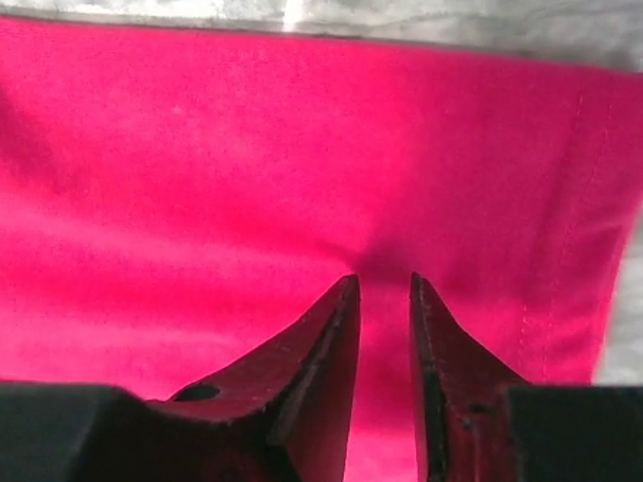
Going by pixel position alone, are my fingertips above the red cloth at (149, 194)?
No.
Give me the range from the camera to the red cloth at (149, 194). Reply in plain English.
From the lens, the red cloth is about 13.9 cm away.
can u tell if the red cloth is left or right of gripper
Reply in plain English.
From the hand's current position, the red cloth is to the left.
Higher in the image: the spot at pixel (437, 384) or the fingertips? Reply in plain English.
The fingertips are higher in the image.
